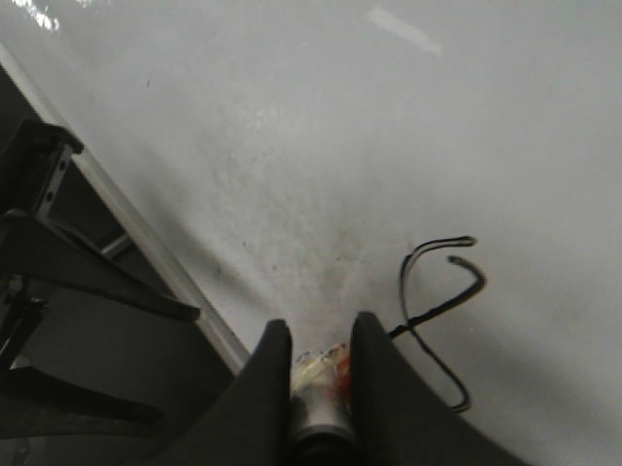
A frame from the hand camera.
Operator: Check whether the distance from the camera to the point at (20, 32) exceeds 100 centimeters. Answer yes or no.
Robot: No
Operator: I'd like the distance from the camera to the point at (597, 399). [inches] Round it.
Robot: 7 inches
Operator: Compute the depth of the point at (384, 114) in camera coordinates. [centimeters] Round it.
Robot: 20 centimeters
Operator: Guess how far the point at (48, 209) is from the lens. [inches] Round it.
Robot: 8 inches
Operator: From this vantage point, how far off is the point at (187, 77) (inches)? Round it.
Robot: 11 inches
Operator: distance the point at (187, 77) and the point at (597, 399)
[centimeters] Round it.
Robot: 26 centimeters
